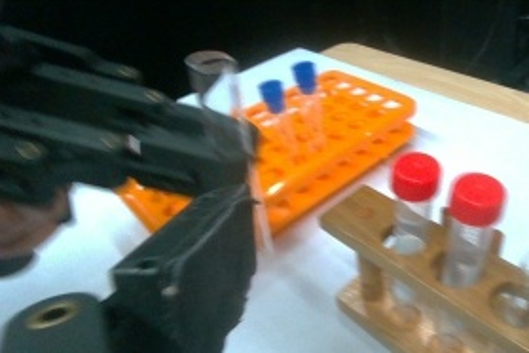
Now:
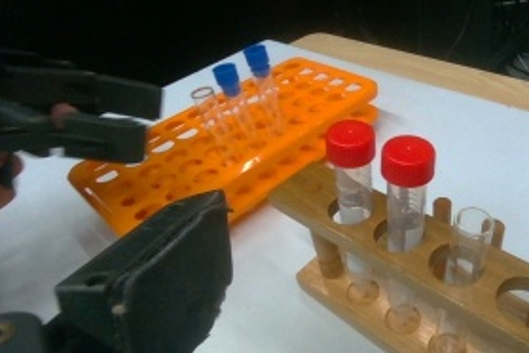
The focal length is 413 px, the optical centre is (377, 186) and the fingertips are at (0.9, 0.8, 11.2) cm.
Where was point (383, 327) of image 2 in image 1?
out of view
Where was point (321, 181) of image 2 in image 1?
[372, 206]
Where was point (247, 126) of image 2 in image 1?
[287, 139]
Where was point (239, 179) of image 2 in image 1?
[278, 193]
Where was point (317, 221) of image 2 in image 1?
[368, 246]
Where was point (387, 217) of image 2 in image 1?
[446, 250]
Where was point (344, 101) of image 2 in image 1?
[382, 118]
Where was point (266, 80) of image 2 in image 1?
[311, 97]
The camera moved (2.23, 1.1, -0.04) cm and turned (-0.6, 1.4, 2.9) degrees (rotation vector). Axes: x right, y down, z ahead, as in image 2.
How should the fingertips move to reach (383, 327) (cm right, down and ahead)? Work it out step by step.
Match in image 1: out of view, so can't triangulate
Depth ≈ 22.8 cm
Right of the camera = (x − centre x) × depth ÷ focal length = (383 − 377) × 22.8 ÷ 413 = 0.3 cm
Down from the camera = (y − centre y) × depth ÷ focal length = (327 − 186) × 22.8 ÷ 413 = 7.8 cm
From the fingertips = (right, down, depth) − fingertips = (0.3, 7.8, 22.8) − (0.9, 0.8, 11.2) = (-0.6, 7.0, 11.6) cm
Between the fingers? no
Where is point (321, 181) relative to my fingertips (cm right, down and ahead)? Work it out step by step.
Match in image 1: (372, 206)
Lens distortion: small
With the camera's turn undone = (372, 206) rotated by (0.6, -1.4, -2.9) degrees = (363, 202)
Disparity in x = 363 − 321 = 42 px
Pixels from centre = 363 − 377 = -14 px
Depth = (focal length × move right − pixels from centre × move ahead) ÷ disparity = (413 × 2.23 − (-14) × (-0.04)) ÷ 42 = (920.99 − 0.56) ÷ 42 = 920.43 ÷ 42 = 21.9 cm
Right of the camera = (x − centre x) × depth ÷ focal length = (321 − 377) × 21.9 ÷ 413 = -3.0 cm
Down from the camera = (y − centre y) × depth ÷ focal length = (181 − 186) × 21.9 ÷ 413 = -0.3 cm
From the fingertips = (right, down, depth) − fingertips = (-3.0, -0.3, 21.9) − (0.9, 0.8, 11.2) = (-3.9, -1.1, 10.7) cm
Between the fingers? no
